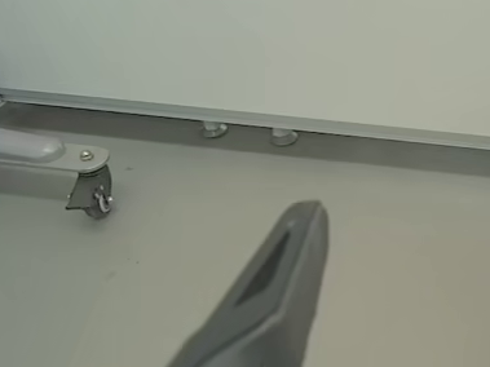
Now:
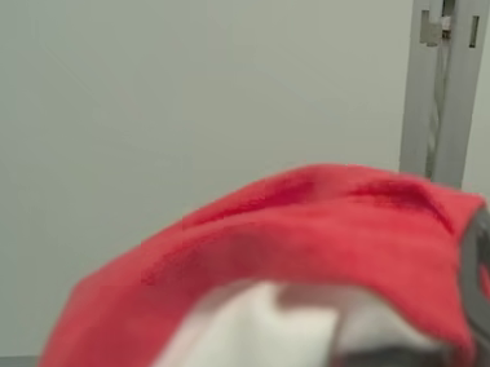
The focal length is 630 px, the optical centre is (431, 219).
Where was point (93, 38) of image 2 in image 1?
out of view
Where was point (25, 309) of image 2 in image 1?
[365, 80]
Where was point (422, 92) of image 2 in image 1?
out of view
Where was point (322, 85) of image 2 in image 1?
out of view
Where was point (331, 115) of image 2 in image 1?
out of view
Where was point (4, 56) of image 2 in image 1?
out of view
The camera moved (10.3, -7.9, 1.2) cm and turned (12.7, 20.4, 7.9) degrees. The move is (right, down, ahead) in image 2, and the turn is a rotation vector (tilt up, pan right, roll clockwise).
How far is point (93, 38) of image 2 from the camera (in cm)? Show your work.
In image 1: out of view, so can't triangulate
Depth by eye: about 62.7 cm
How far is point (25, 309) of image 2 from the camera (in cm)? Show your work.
In image 1: (365, 80)
Lens distortion: too large to triangulate
Depth by eye: about 73.6 cm
